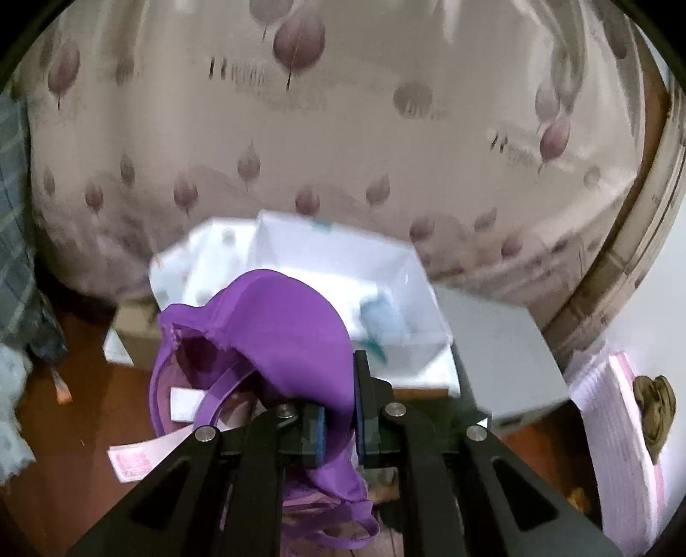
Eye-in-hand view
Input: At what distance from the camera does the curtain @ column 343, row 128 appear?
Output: 0.454 metres.
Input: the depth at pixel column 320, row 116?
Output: Around 0.432 metres.
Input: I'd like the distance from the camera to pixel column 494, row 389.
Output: Looks like 0.497 metres.
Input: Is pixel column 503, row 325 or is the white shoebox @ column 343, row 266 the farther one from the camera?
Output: Farther: pixel column 503, row 325
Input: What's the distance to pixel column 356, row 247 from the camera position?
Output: About 0.495 metres from the camera.
